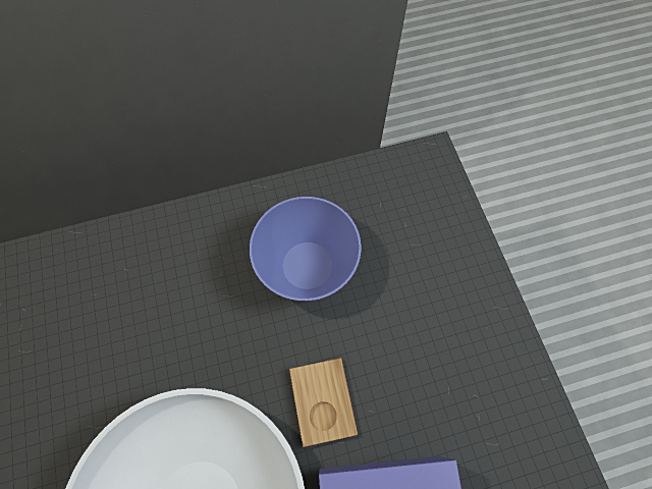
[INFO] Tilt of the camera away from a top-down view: 21°
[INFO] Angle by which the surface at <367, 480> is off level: 0°
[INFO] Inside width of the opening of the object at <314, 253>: 10.5 cm
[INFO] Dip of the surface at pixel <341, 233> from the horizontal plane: 66°
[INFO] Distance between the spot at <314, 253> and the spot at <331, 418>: 17.2 cm
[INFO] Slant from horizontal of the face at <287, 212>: 70°
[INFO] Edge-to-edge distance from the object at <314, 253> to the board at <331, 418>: 6.4 cm
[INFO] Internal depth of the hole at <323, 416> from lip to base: 0.7 cm
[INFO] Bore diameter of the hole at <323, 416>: 2.6 cm
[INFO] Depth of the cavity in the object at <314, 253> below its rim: 5.7 cm
